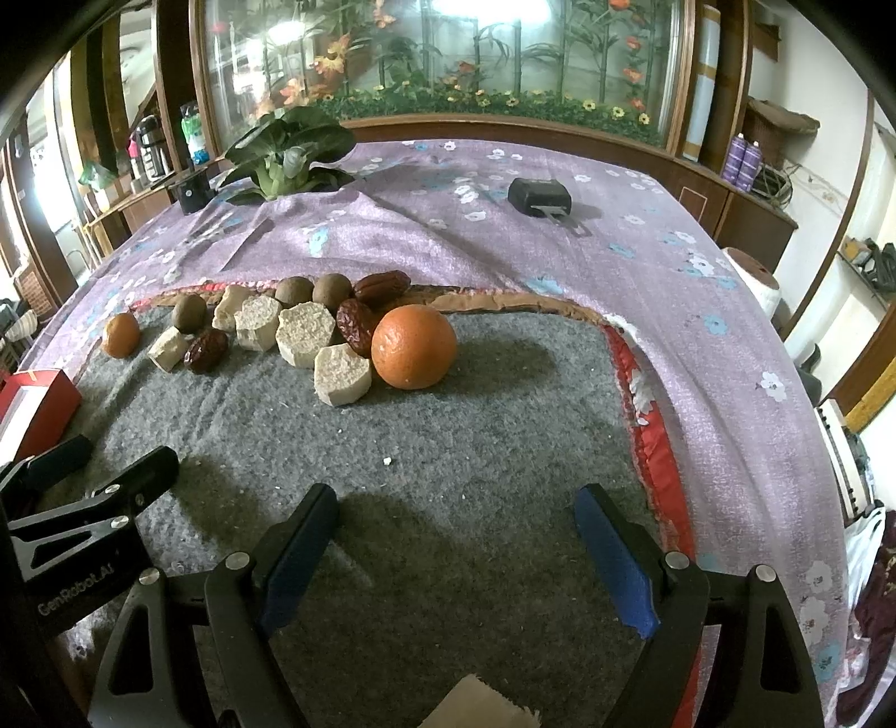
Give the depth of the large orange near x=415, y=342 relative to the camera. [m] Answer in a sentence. The large orange near x=415, y=342 appears at a camera distance of 0.127 meters.
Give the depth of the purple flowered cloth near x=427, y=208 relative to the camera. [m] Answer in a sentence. The purple flowered cloth near x=427, y=208 appears at a camera distance of 0.279 meters.
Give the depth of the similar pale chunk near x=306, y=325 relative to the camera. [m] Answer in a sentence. The similar pale chunk near x=306, y=325 appears at a camera distance of 0.151 meters.
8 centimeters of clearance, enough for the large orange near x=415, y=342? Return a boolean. True
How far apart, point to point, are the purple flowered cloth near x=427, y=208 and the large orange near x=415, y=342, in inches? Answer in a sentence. The direct distance between the purple flowered cloth near x=427, y=208 and the large orange near x=415, y=342 works out to 8.4 inches.
